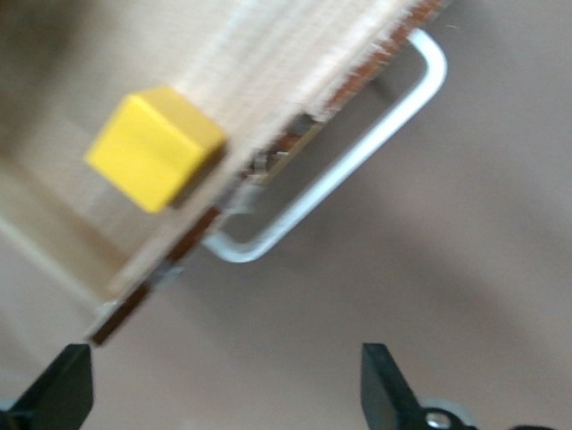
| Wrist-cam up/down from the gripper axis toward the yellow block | Up. |
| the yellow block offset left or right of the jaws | 0.041 metres left. |
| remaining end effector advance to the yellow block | 0.087 metres. |
